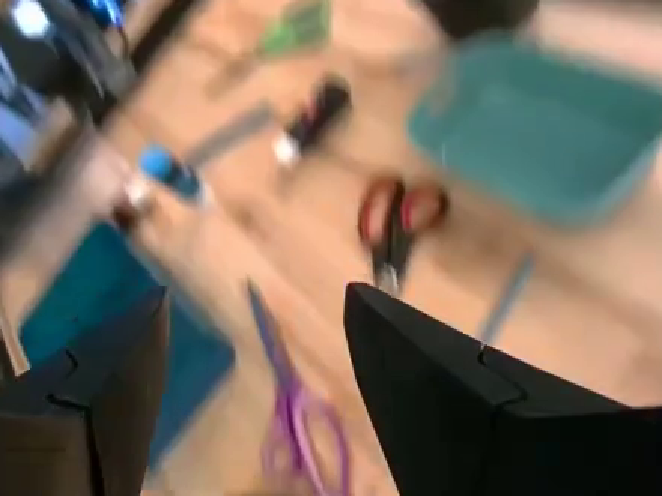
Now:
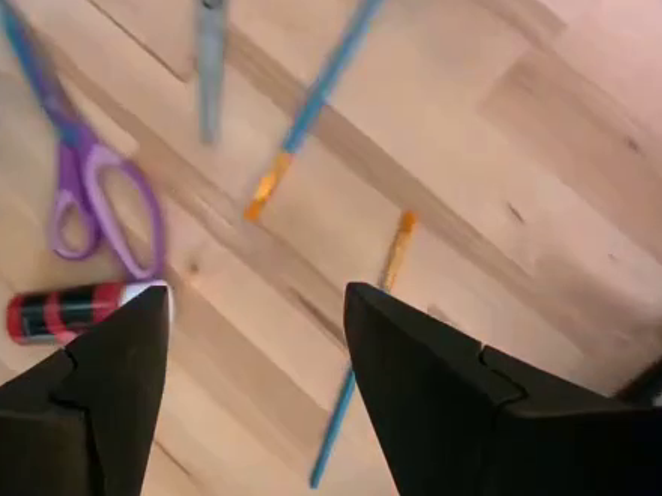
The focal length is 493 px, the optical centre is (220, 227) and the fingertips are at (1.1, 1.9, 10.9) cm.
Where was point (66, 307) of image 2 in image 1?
out of view
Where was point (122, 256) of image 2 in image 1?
[315, 481]
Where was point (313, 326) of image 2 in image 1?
out of view
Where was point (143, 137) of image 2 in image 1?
[338, 390]
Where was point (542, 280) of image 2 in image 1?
out of view
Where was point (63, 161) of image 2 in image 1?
[279, 399]
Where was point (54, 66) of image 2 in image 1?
[280, 333]
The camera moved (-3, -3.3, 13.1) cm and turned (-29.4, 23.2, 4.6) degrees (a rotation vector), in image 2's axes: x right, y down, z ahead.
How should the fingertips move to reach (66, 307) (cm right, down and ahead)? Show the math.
In image 1: out of view, so can't triangulate
Depth ≈ 28.4 cm
Right of the camera = (x - centre x) * depth / focal length = (66 - 220) * 28.4 / 493 = -8.9 cm
Down from the camera = (y - centre y) * depth / focal length = (307 - 227) * 28.4 / 493 = 4.6 cm
From the fingertips = (right, down, depth) - fingertips = (-8.9, 4.6, 28.4) - (1.1, 1.9, 10.9) = (-10.0, 2.7, 17.5) cm
If I closed now, would that point be between the fingertips? no
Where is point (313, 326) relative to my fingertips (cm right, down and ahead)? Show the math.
In image 1: out of view, so can't triangulate
Depth ≈ 28.1 cm
Right of the camera = (x - centre x) * depth / focal length = (313 - 220) * 28.1 / 493 = 5.3 cm
Down from the camera = (y - centre y) * depth / focal length = (326 - 227) * 28.1 / 493 = 5.6 cm
From the fingertips = (right, down, depth) - fingertips = (5.3, 5.6, 28.1) - (1.1, 1.9, 10.9) = (4.2, 3.7, 17.2) cm
If I closed now, would that point be between the fingertips? no
